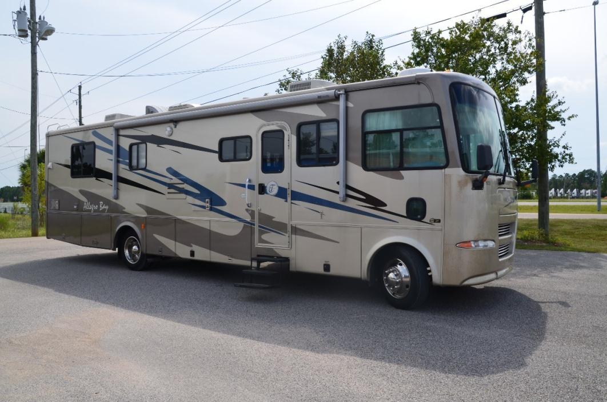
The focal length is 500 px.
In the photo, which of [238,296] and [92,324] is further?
[238,296]

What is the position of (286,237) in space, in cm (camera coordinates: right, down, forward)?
(-26, 57, 765)

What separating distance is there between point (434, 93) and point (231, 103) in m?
3.57

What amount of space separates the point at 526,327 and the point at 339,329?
2.21m

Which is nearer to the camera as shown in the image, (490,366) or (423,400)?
(423,400)

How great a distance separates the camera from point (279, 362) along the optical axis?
4766 millimetres

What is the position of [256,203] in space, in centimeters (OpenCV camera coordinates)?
(-75, 4, 802)

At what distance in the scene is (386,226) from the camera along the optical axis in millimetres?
6699

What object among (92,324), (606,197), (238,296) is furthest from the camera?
(606,197)

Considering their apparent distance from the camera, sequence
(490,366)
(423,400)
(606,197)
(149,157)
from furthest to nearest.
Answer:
(606,197)
(149,157)
(490,366)
(423,400)

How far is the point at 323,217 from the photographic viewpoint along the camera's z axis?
7.27 metres

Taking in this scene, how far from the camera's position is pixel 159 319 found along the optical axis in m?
6.35

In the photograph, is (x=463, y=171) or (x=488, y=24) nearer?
(x=463, y=171)

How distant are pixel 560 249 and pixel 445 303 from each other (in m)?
7.83

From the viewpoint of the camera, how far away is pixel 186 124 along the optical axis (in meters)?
9.15

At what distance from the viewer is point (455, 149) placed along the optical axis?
6.23m

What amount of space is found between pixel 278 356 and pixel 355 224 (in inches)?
101

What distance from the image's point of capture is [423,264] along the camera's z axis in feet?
21.3

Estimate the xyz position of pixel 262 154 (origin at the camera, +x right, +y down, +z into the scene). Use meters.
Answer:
(-0.67, -0.75, 8.01)

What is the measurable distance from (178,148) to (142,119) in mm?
1225

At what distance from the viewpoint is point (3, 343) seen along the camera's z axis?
17.7 feet

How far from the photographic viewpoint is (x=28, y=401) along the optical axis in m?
3.92

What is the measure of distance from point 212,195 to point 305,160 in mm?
2076
